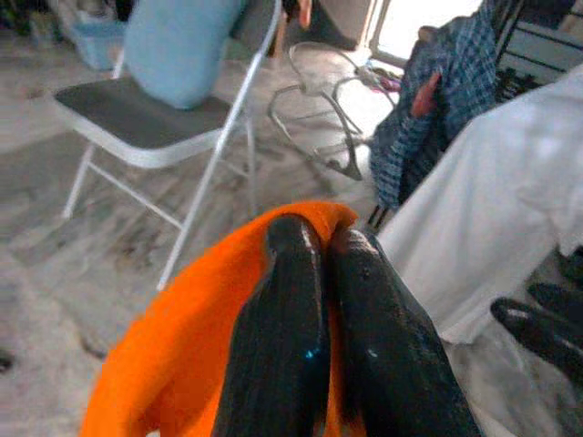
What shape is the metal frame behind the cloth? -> Curved and looping
The spot at (x=458, y=140) or the spot at (x=398, y=128), farther from camera? -> the spot at (x=398, y=128)
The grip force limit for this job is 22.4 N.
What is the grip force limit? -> The grip force limit is 22.4 N.
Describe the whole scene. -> Black gripper fingers hold a bright orange cloth in the foreground. Behind it, a folding chair with a light blue cushion stands on a grey, marbled floor. On the right are white fabric, a dark checked cloth and a looping metal frame.
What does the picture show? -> A gripper is holding an orange cloth in a room with a folding chair and some hanging fabrics.
Find the depth of the point at pixel (x=174, y=355). (Unit: meters) -> 0.093 meters
